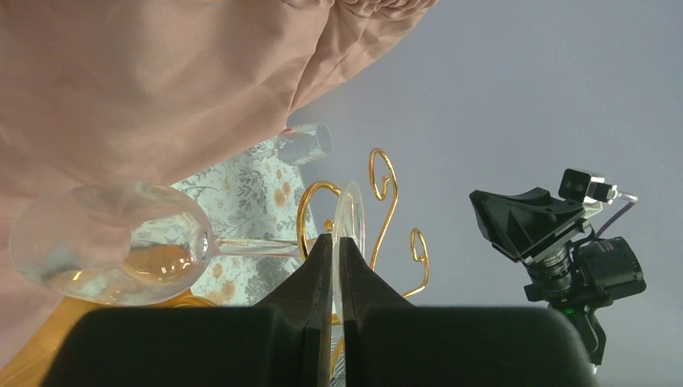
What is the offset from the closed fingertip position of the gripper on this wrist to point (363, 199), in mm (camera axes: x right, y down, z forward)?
(54, -13, 732)

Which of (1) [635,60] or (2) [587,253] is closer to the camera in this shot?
(2) [587,253]

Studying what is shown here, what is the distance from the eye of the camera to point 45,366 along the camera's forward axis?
0.31m

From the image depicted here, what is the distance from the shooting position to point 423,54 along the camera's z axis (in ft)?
2.47

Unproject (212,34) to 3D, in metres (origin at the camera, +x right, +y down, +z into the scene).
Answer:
(-0.056, -0.070, 0.147)

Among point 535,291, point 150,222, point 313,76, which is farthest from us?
point 535,291

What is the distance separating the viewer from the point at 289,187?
2.581 feet

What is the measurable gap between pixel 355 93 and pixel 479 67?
27.7 centimetres

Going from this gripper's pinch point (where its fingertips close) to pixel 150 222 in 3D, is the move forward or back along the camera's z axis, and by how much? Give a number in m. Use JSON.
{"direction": "forward", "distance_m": 0.020}

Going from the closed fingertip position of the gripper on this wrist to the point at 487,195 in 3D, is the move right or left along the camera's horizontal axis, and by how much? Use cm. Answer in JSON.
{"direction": "right", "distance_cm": 17.7}

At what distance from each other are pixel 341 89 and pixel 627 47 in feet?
1.85

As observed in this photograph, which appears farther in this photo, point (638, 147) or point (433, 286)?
point (433, 286)

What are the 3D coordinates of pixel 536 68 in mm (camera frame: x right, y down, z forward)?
(386, -255, 684)

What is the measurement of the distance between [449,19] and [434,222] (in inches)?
17.63

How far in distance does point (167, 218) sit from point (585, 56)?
0.78 m

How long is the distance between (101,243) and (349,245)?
11.6cm

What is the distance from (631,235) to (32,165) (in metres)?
0.93

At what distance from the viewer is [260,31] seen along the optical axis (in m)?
0.15

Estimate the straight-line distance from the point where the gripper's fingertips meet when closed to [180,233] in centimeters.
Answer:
8.4

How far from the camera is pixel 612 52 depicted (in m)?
0.64

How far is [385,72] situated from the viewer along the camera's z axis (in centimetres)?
78.8

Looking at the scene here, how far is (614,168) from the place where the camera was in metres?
0.68

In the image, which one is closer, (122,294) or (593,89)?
(122,294)

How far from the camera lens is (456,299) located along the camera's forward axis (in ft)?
2.84

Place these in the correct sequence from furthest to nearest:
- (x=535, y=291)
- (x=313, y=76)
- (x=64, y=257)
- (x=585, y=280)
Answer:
(x=535, y=291) > (x=585, y=280) > (x=313, y=76) > (x=64, y=257)

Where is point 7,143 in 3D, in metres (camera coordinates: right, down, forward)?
(-0.211, -0.033, 0.216)

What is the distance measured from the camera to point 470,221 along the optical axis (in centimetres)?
80.4
